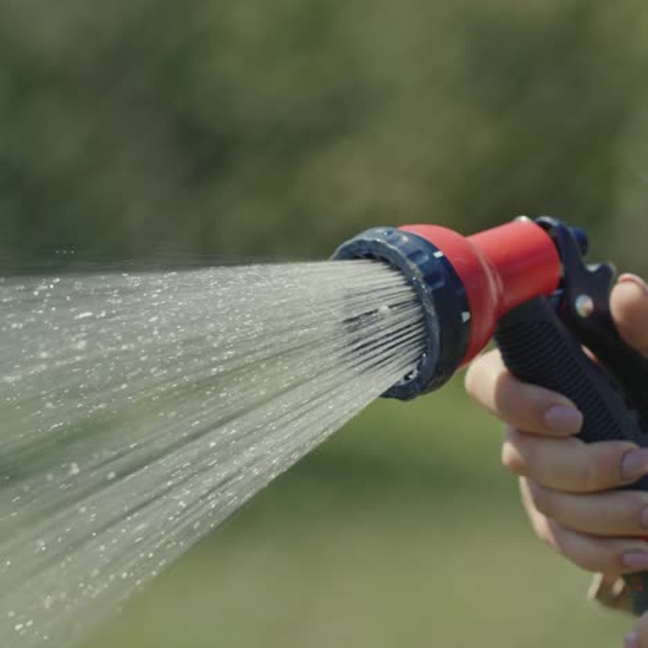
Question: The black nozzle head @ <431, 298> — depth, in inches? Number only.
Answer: 20.0

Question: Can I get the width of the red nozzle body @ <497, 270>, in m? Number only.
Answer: 0.054

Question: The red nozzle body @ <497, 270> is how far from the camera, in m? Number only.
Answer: 0.550

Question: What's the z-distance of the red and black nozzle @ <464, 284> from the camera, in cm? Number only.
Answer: 51.8

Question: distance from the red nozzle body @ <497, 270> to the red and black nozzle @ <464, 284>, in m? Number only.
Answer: 0.035

